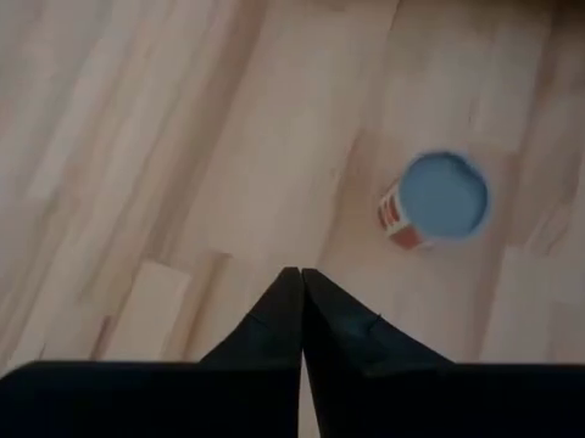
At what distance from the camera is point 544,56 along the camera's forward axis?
1.199 feet

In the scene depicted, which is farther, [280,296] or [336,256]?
[336,256]

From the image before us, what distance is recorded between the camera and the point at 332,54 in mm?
360

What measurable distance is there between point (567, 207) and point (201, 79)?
0.33 metres

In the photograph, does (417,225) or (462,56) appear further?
(462,56)

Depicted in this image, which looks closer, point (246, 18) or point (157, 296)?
point (157, 296)

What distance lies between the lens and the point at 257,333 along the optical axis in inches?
2.67

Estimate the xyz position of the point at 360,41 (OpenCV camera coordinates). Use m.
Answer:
(0.061, -0.161, 0.363)

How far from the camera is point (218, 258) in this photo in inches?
12.53

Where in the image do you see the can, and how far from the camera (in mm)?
(439, 201), 277 mm

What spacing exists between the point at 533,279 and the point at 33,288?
40.3 cm

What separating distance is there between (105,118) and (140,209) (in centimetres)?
9.1

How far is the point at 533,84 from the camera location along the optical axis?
1.179 ft

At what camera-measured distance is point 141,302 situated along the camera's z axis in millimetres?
309

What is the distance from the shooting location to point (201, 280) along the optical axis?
314mm

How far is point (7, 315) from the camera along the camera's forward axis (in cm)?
30.3

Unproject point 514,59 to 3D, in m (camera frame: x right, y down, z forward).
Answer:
(0.199, -0.144, 0.364)

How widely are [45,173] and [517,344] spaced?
411 millimetres
